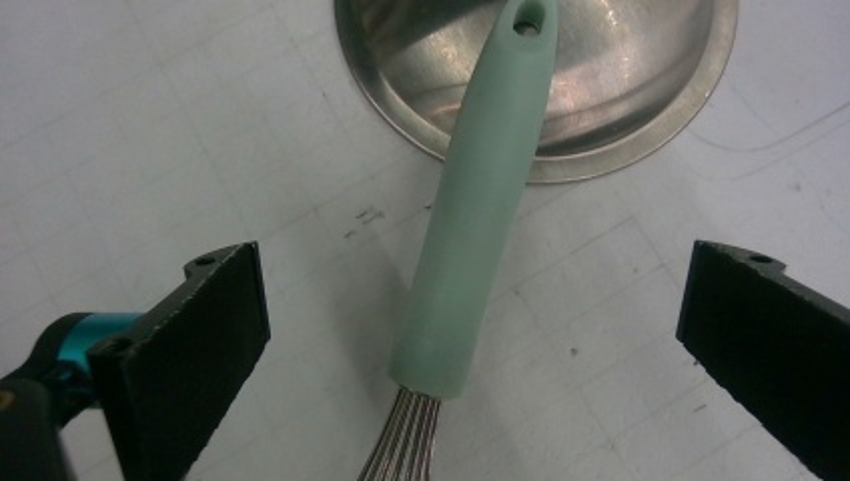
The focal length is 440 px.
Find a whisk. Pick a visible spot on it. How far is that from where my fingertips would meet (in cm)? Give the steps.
Where the fingertips would meet: at (459, 265), depth ≈ 11.2 cm
Whisk: at (482, 201), depth ≈ 11.2 cm
Forward = object depth − fingertip depth = 11.2 − 11.2 = 0.0 cm
Right of the fingertips ≈ 0.6 cm
Down from the fingertips ≈ -1.6 cm
Total distance = √(forward² + right² + down²) = √(0.0² + 0.6² + (-1.6)²) = 1.7 cm
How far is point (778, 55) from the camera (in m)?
0.157
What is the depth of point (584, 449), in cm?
14.0
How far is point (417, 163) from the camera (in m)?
0.151
